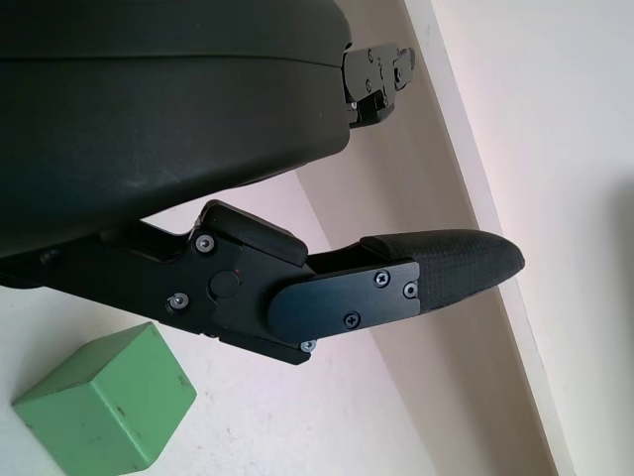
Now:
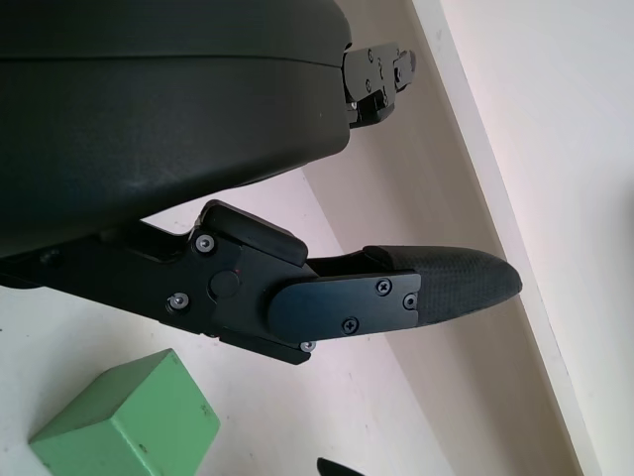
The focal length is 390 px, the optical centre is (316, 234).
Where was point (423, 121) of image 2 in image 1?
[411, 116]
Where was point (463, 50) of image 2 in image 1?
[451, 46]
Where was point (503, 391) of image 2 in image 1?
[481, 382]
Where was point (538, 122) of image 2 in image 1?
[522, 120]
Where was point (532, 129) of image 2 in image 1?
[516, 127]
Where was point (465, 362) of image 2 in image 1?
[445, 353]
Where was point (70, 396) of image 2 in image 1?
[53, 364]
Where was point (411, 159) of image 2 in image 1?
[399, 152]
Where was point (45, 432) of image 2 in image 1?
[28, 396]
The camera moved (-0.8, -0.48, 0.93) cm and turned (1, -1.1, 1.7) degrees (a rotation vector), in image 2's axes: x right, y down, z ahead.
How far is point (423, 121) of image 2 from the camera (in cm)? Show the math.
Same point in image 1: (411, 116)
Lens distortion: small
Without the rotation = (411, 116) rotated by (-1, 1.1, -1.7) degrees = (415, 120)
Shift in x = 415 − 423 = -8 px, too small to triangulate
Depth ≈ 50.2 cm
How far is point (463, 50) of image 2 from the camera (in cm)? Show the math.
Same point in image 1: (451, 46)
Lens distortion: small
Without the rotation = (451, 46) rotated by (-1, 1.1, -1.7) degrees = (453, 49)
Shift in x = 453 − 463 = -10 px
Pixels from centre = 453 − 316 = 137 px
Depth = (focal length × move right − pixels from centre × move ahead) ÷ shift = (390 × (-0.8) − 137 × 0.93) ÷ (-10) = (-312 − 127.41) ÷ (-10) = -439.41 ÷ (-10) = 43.9 cm
